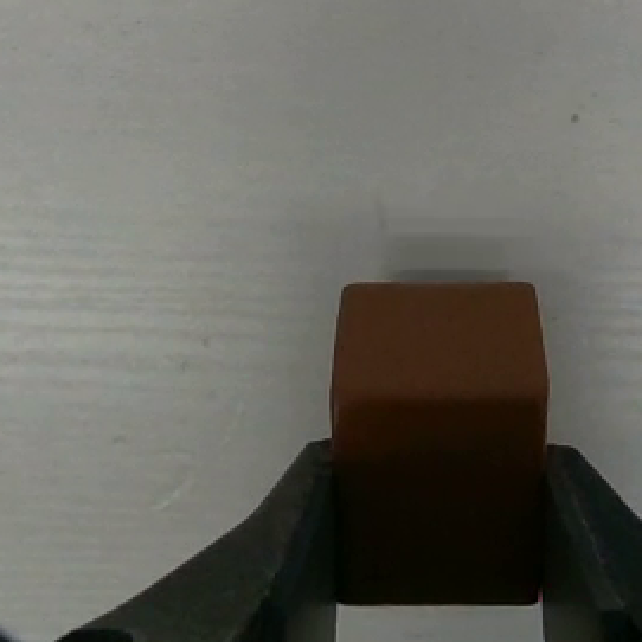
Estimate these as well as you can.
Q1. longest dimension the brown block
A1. ~4.6 centimeters

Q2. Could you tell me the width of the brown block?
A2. ~2.8 centimeters

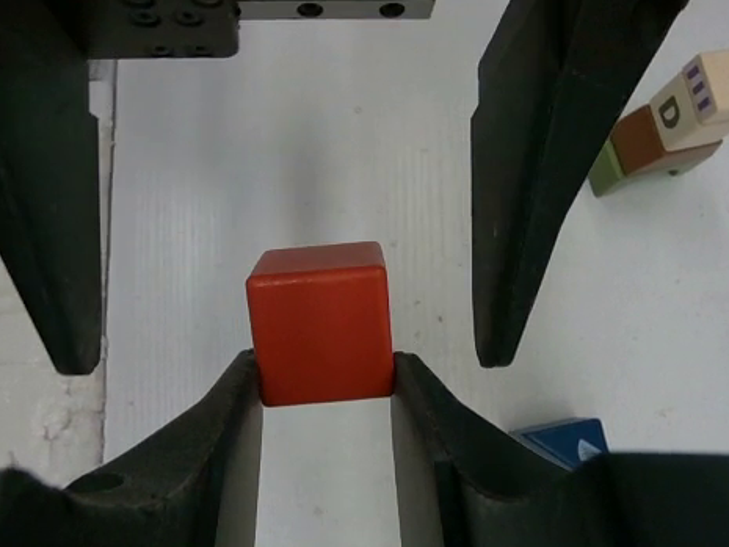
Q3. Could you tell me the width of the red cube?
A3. ~3.0 centimeters

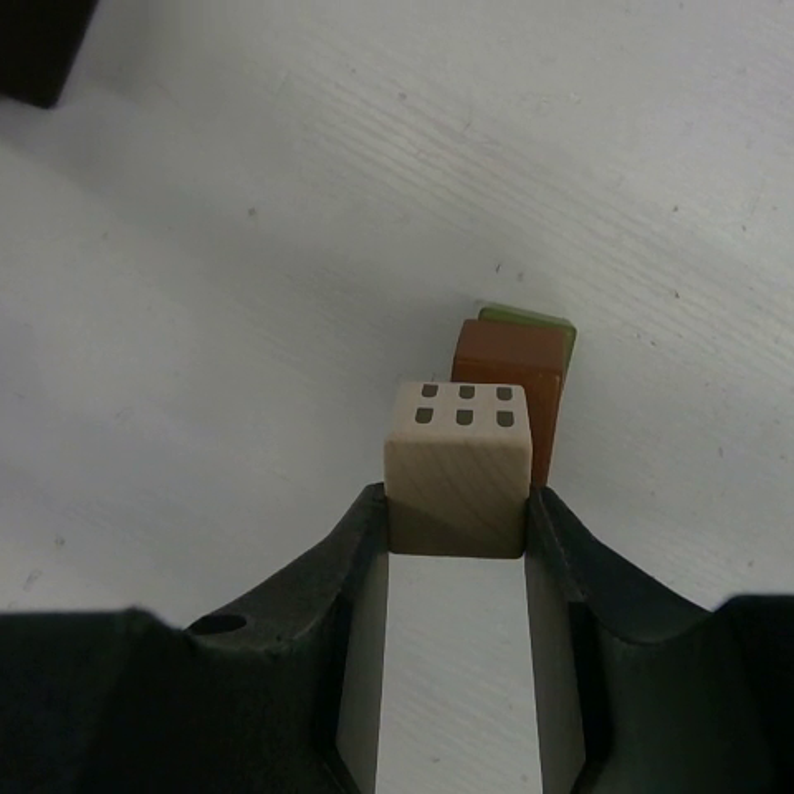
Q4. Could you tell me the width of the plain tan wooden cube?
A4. ~3.0 centimeters

